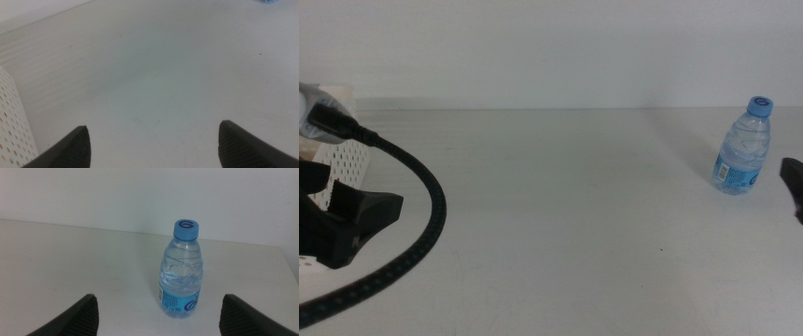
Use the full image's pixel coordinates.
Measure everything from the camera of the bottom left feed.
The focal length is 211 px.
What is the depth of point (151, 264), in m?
0.457
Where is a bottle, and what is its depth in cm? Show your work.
Location: (182, 277)
Edges: (160, 264), (202, 267)
Apparent span = sqrt((202 - 160)^2 + (267 - 264)^2) = 42 px
True span ≈ 5.9 cm
Depth = focal length * true span / apparent span = 211 * 5.9 / 42 = 29.6 cm
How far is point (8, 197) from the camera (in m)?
0.546
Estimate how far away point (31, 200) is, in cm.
53.8
